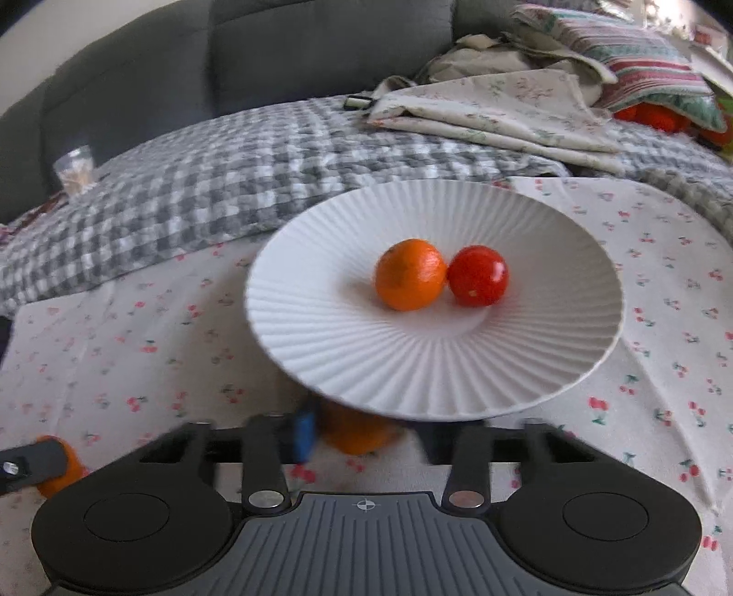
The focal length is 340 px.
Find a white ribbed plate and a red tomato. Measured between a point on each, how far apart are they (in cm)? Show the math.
White ribbed plate: pixel (444, 361), depth ≈ 16.7 cm
Red tomato: pixel (477, 272), depth ≈ 18.4 cm
Offset across the image ≈ 5.3 cm
Depth offset = 18.4 − 16.7 = 1.7 cm
Straight-line distance = √(offset across the image² + depth offset²) = √(5.3² + 1.7²) = 5.6 cm
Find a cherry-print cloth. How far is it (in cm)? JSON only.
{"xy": [108, 367], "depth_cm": 20.6}
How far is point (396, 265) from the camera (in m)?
0.185
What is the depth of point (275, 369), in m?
0.188
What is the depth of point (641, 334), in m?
0.171
